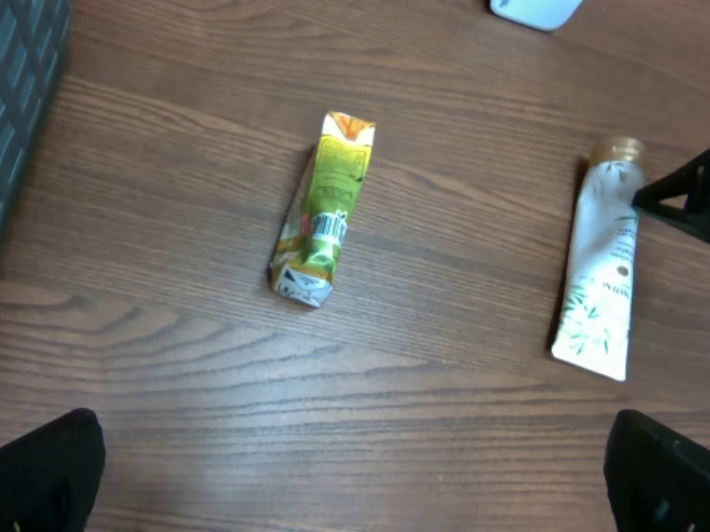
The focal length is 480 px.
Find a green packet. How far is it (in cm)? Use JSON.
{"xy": [303, 266], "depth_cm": 31.0}
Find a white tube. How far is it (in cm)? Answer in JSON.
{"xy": [589, 346], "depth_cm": 38.9}
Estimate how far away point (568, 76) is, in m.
0.51
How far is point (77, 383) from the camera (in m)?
0.30
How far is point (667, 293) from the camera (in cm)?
45.3
